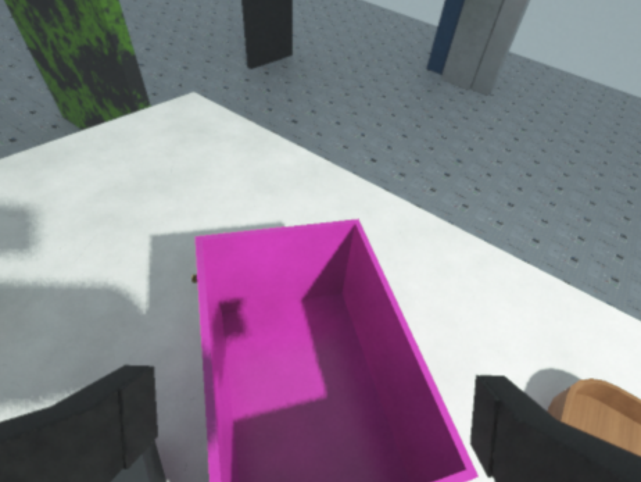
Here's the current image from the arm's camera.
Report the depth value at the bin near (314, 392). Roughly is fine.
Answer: The range from the camera to the bin near (314, 392) is 250mm.
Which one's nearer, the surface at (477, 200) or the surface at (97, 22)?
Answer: From the camera's viewpoint, the closer of the surface at (477, 200) and the surface at (97, 22) is the surface at (97, 22).
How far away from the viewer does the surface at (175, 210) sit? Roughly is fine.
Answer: Relative to the camera, the surface at (175, 210) sits at a depth of 384mm.
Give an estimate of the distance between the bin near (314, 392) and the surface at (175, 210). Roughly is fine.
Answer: Between the bin near (314, 392) and the surface at (175, 210), the distance is 240mm.
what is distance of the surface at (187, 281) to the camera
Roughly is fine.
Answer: The distance from the camera to the surface at (187, 281) comes out to 320mm.
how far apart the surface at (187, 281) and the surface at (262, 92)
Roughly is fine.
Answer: A straight line from the surface at (187, 281) to the surface at (262, 92) would be 2512mm long.
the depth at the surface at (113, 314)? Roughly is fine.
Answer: The surface at (113, 314) sits 292mm from the camera.
